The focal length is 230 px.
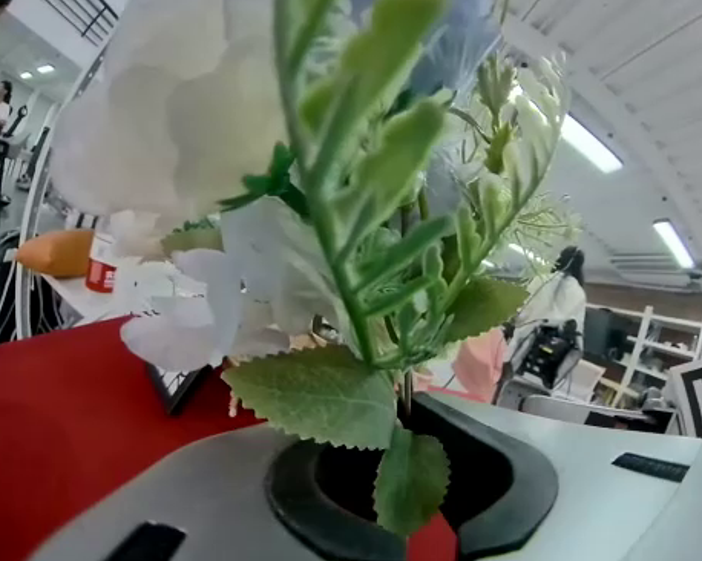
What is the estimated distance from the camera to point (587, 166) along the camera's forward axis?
1.544 m

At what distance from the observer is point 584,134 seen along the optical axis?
98.8 cm

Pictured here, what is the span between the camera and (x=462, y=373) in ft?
6.386

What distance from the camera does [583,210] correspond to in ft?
7.248

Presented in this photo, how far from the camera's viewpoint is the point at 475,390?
5.752ft
